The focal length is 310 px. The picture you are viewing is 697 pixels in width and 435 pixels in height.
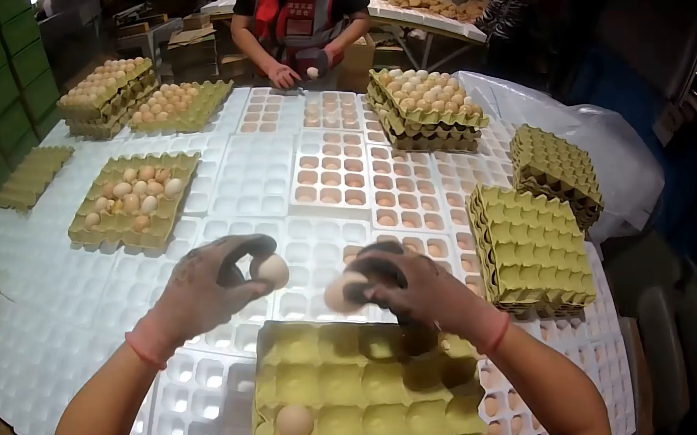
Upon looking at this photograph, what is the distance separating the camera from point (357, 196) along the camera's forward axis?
0.714 meters

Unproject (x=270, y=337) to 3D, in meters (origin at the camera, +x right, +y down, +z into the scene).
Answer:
(-0.091, 0.140, 0.334)

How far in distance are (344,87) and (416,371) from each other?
2078mm

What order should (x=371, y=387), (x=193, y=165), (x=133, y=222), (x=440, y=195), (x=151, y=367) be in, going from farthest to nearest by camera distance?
(x=440, y=195), (x=193, y=165), (x=133, y=222), (x=371, y=387), (x=151, y=367)

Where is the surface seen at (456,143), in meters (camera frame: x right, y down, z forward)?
(0.326, -0.225, 0.868)

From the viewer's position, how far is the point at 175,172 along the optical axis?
0.647 meters

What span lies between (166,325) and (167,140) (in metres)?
0.751

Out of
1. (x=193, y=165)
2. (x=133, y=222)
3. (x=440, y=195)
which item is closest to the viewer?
(x=133, y=222)

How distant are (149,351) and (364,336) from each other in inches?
9.49

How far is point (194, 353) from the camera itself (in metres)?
0.434

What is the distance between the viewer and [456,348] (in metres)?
0.377

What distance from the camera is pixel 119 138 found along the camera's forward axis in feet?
2.577

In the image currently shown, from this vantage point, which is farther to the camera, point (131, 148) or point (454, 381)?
point (131, 148)

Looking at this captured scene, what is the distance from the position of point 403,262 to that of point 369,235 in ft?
1.153

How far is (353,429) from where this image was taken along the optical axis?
277 mm

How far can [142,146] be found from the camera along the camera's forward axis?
0.756 metres

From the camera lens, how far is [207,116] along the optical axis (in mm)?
806

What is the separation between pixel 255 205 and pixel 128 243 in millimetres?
301

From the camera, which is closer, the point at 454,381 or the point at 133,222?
the point at 454,381

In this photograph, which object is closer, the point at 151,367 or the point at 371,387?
the point at 151,367

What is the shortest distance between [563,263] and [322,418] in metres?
0.572

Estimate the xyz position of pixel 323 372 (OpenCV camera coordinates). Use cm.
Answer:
(-2.6, 17.7, 31.9)

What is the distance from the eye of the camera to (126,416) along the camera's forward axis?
7.08 inches
